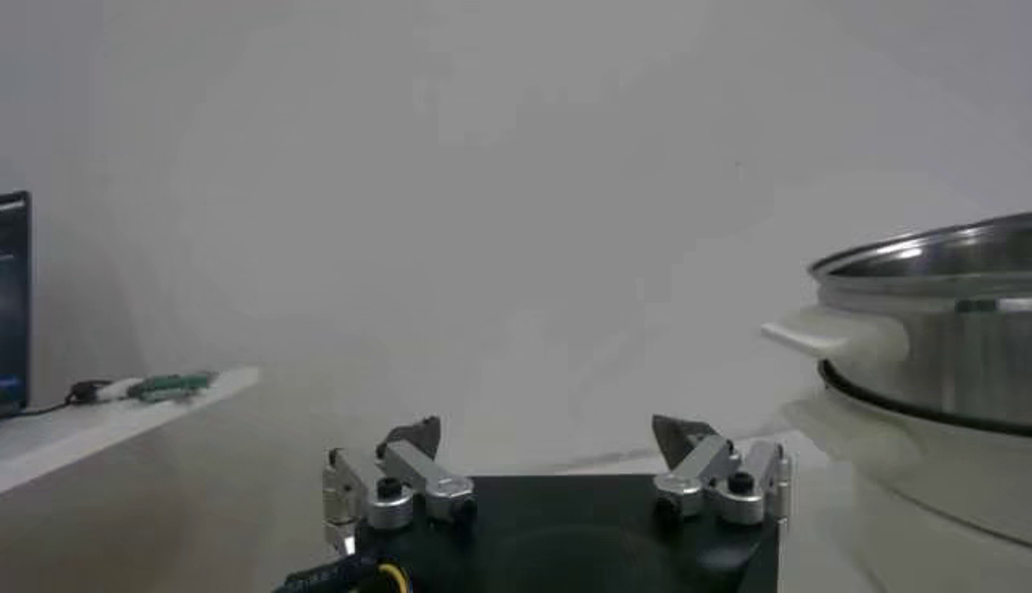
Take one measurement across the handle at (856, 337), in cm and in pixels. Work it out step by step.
True size ≈ 8.7 cm
Opposite edges: (765, 323), (909, 346)
Size in the image = sqrt((909 - 765)^2 + (346 - 323)^2) = 146 px
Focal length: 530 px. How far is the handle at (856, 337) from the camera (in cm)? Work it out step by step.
Distance = focal length * true size / size in the image = 530 * 8.7 / 146 = 31.6 cm
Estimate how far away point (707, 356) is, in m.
0.649
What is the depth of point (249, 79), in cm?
66.5
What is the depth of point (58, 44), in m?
0.690
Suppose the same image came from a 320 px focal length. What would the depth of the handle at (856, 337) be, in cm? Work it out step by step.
Distance = focal length * true size / size in the image = 320 * 8.7 / 146 = 19.1 cm
